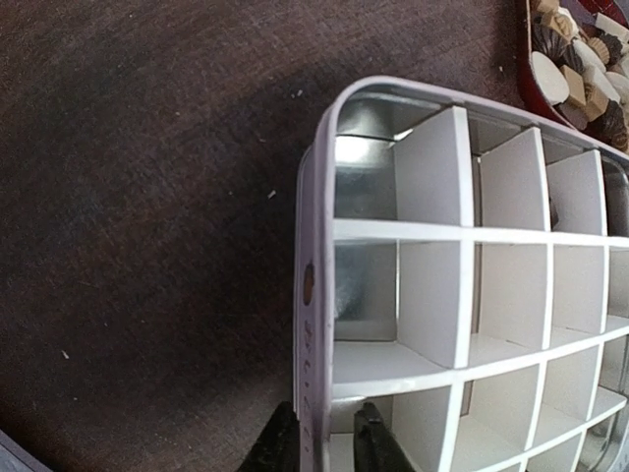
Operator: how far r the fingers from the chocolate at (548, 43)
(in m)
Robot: 0.235 meters.
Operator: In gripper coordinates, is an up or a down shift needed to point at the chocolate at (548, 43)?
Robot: Up.
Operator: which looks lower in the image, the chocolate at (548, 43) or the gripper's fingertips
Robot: The gripper's fingertips.
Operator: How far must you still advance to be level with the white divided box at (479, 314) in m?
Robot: 0.059 meters.
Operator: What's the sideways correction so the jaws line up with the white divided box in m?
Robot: 0.075 meters right.
